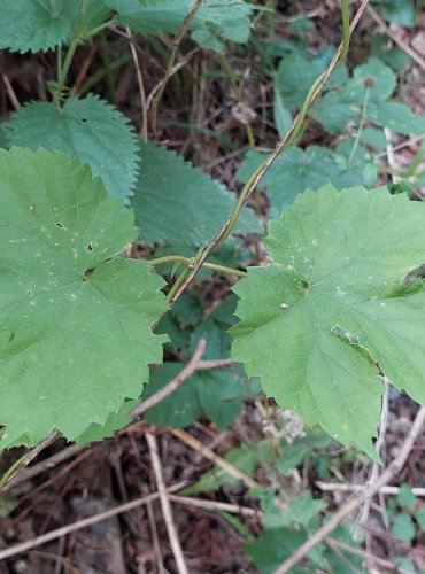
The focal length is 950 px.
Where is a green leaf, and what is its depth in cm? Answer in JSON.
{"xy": [301, 173], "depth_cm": 63.6}
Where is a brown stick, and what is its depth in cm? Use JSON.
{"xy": [140, 88], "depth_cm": 62.6}
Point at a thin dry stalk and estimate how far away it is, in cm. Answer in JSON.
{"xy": [375, 464], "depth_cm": 75.0}
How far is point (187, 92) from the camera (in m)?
0.761
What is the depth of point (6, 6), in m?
0.535
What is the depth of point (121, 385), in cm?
44.4
